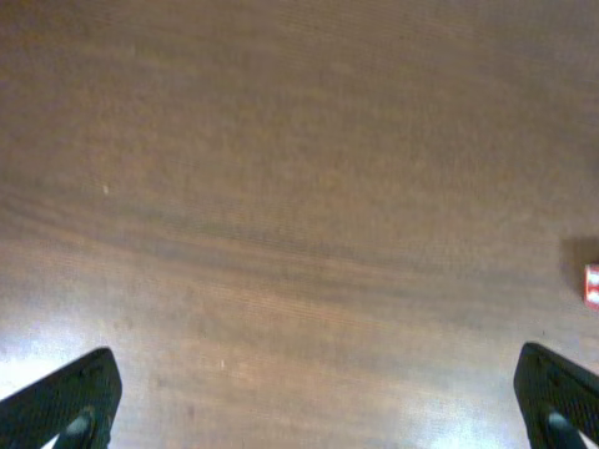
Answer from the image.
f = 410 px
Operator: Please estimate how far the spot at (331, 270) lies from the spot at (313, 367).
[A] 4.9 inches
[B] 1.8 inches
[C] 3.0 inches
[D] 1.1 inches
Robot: C
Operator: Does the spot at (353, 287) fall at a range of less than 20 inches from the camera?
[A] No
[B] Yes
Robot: B
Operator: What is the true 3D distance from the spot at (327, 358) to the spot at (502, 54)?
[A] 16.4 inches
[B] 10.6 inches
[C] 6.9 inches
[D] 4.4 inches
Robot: B
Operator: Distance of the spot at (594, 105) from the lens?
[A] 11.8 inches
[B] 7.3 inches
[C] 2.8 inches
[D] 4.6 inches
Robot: A
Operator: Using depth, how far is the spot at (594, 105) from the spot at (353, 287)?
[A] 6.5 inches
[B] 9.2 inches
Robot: B
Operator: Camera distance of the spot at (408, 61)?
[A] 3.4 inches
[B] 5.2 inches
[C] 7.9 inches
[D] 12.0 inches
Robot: D
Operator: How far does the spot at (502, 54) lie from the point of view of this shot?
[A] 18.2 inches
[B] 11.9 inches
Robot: B
